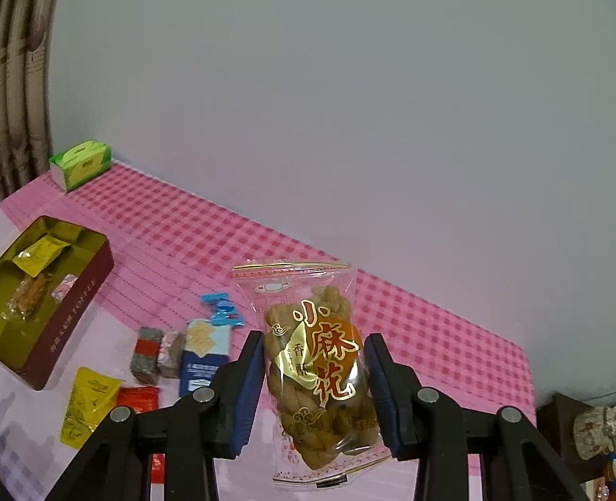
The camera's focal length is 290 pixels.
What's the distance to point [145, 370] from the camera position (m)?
Point [145, 370] is at a depth of 0.255 m.
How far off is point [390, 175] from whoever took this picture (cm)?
Point [390, 175] lies at roughly 40.9 cm from the camera.
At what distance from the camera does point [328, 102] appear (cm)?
Along the camera's viewing axis, point [328, 102] is 38.0 cm out.
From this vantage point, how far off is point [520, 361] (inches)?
The range from the camera to point [520, 361] is 17.4 in.
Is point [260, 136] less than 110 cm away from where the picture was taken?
yep
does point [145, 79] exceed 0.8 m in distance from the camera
nope
